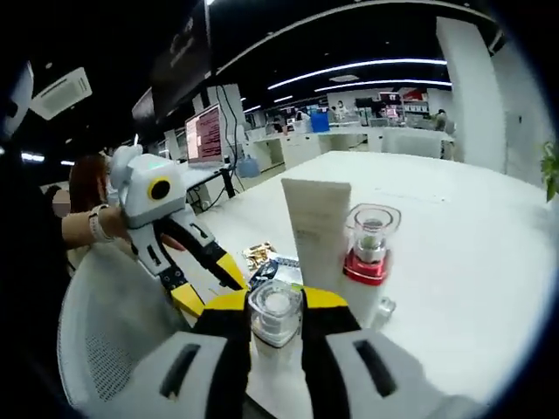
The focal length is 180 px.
range delta the surface at (344, 89) minus the surface at (276, 188) (centimetres) = 392.0
camera depth of the surface at (354, 147) (centimetres) = 431.2
depth at the surface at (417, 310) (centimetres) = 16.7
